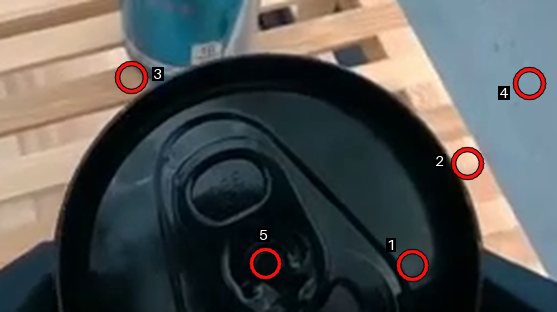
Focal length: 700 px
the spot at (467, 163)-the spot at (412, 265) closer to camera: The spot at (412, 265).
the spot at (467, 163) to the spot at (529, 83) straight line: 136.2 centimetres.
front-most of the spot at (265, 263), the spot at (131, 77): The spot at (265, 263).
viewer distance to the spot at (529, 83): 155.7 centimetres.
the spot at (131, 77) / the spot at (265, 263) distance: 19.3 centimetres.
